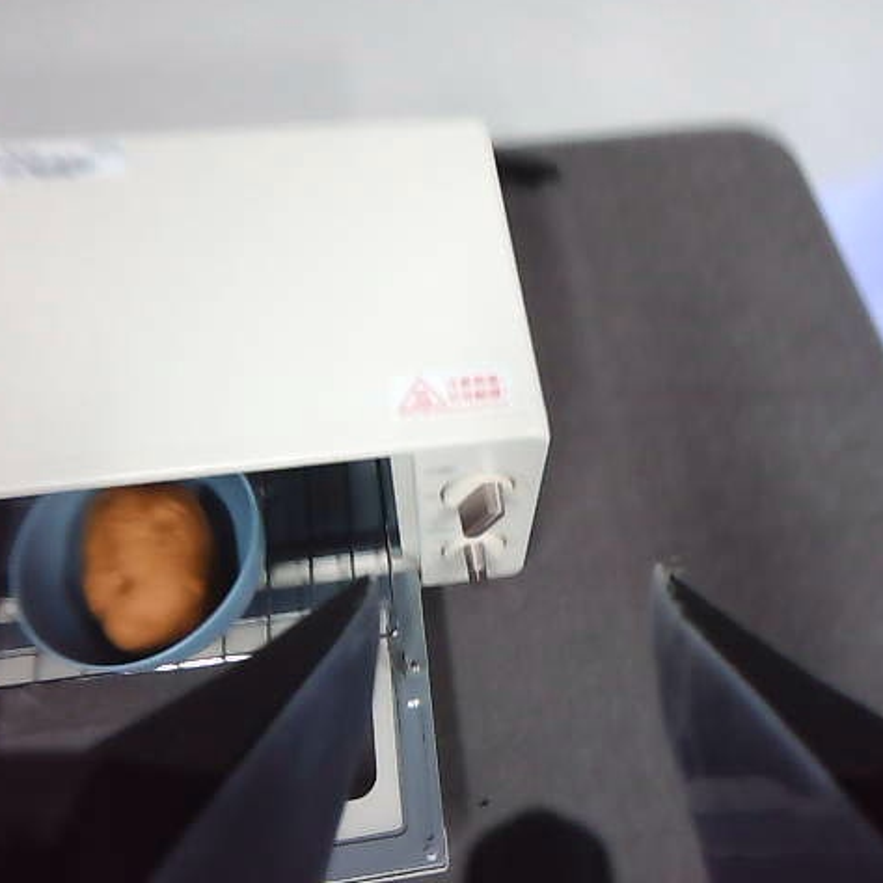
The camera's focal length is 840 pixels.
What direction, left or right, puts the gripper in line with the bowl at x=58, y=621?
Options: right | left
left
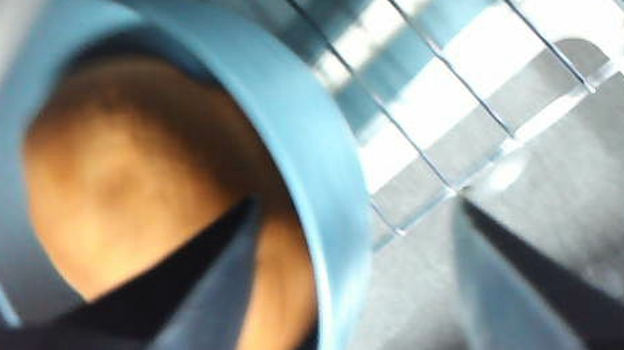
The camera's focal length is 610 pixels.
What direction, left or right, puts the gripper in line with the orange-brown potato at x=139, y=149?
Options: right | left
left
